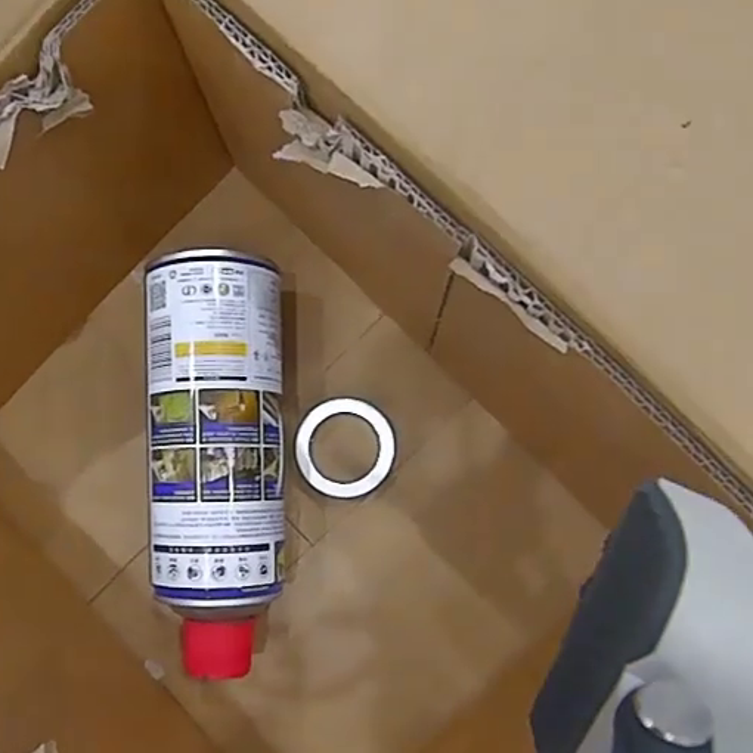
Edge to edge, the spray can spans 6 centimetres.
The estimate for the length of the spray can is 20 centimetres.
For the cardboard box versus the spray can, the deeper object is the spray can.
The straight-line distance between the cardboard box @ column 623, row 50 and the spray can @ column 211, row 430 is 21 centimetres.
